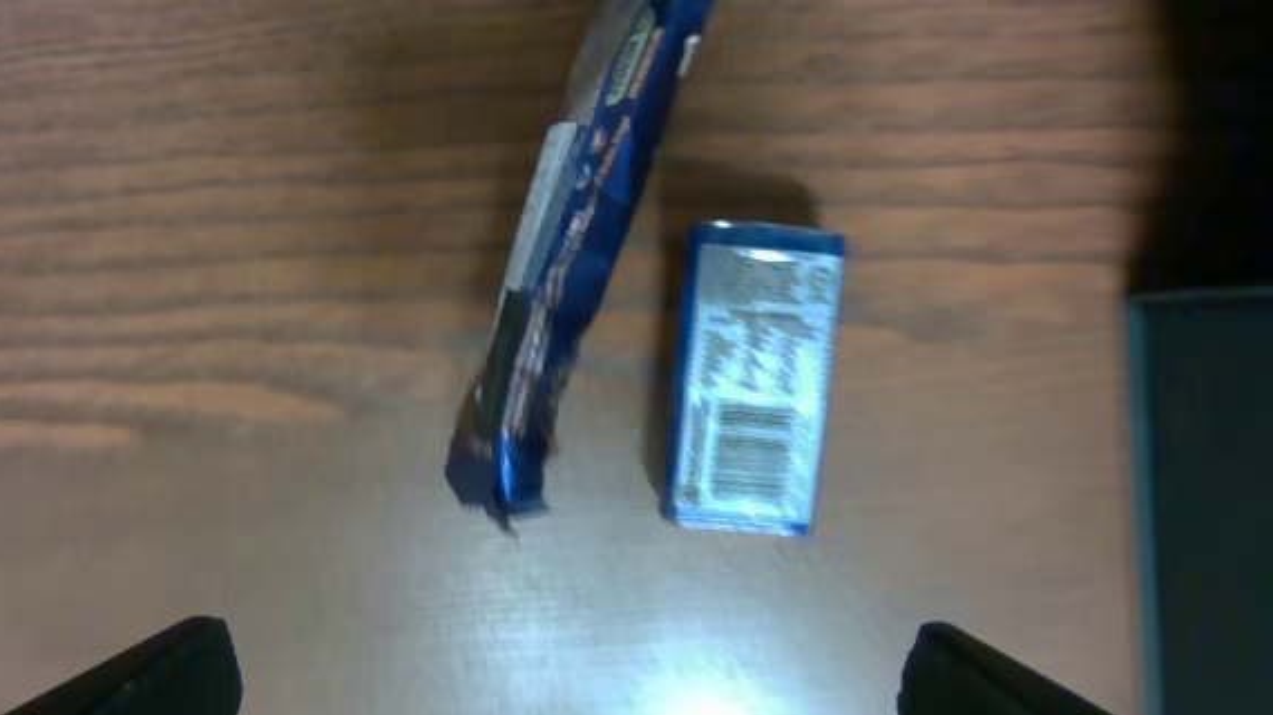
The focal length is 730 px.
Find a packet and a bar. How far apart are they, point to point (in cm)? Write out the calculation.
Packet: at (758, 385), depth ≈ 18.1 cm
Bar: at (577, 246), depth ≈ 17.5 cm
Offset across the image ≈ 5.6 cm
Depth offset = 18.1 - 17.5 = 0.6 cm
Straight-line distance = √(offset across the image² + depth offset²) = √(5.6² + 0.6²) = 5.6 cm
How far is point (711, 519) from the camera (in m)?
0.186
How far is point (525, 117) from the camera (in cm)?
19.8
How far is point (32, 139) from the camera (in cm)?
20.1
